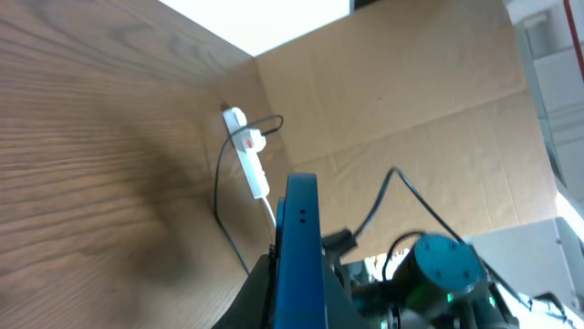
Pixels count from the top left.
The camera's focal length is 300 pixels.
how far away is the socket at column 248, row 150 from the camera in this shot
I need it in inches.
The socket at column 248, row 150 sits about 24.7 inches away.
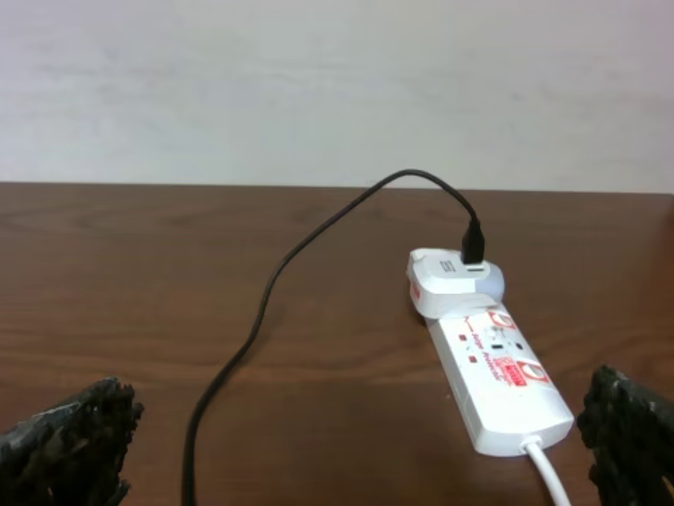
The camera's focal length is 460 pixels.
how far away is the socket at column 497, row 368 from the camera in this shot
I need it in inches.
The socket at column 497, row 368 sits about 11.8 inches away.
